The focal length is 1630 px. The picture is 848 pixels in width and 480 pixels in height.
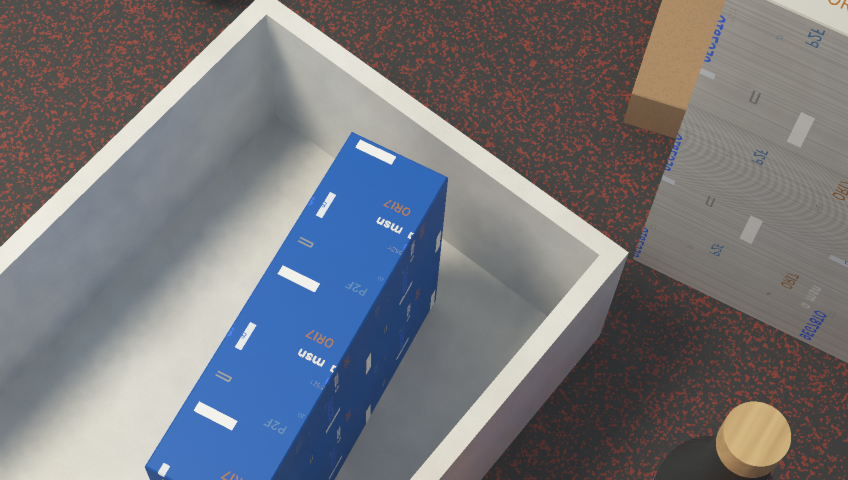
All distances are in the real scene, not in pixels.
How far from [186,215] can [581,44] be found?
283 mm

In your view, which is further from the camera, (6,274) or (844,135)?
(6,274)

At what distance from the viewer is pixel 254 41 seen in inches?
37.10

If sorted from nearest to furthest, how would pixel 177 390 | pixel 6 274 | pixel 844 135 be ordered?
pixel 844 135
pixel 6 274
pixel 177 390

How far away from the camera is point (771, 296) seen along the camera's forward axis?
95.9 cm

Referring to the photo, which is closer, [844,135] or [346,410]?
[844,135]

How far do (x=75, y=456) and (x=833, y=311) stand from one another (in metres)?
0.445

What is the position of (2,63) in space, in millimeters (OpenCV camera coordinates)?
(-272, -114, 1052)

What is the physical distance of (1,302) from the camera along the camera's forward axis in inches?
34.64

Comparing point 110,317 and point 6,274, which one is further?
point 110,317

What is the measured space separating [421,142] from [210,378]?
20.7 cm

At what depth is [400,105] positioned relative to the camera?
91.0 cm

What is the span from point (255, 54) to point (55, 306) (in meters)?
0.187

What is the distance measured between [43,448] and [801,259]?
44.5 centimetres

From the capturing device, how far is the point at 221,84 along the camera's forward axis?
0.941 meters

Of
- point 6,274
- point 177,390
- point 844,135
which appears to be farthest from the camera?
point 177,390

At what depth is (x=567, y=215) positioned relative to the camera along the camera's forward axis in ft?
2.902

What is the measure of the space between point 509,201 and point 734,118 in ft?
0.459

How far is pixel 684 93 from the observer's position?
1.015 m

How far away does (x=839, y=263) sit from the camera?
35.08 inches

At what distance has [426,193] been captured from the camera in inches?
32.92

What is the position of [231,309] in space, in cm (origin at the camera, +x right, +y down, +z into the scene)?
(-11.6, 4.2, 98.1)

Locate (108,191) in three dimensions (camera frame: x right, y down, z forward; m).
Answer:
(-0.175, -0.027, 0.905)
